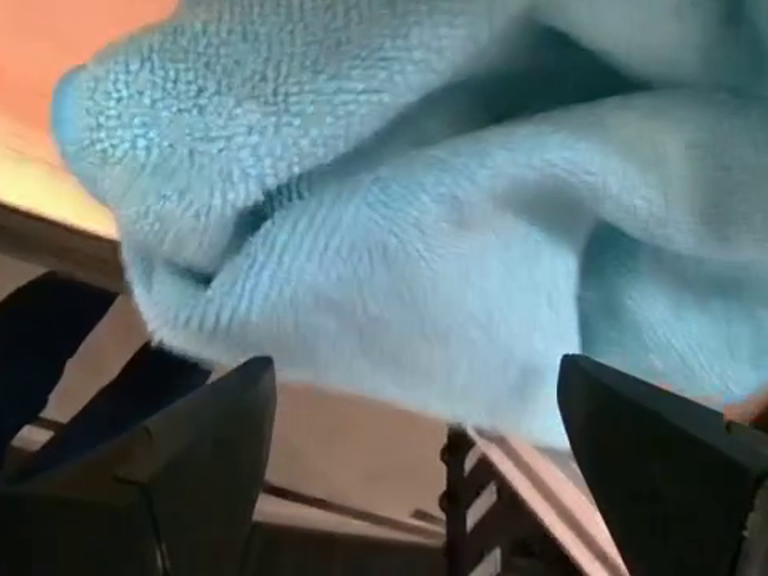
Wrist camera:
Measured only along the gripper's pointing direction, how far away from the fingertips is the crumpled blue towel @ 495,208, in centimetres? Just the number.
1.6
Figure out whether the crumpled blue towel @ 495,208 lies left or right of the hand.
right
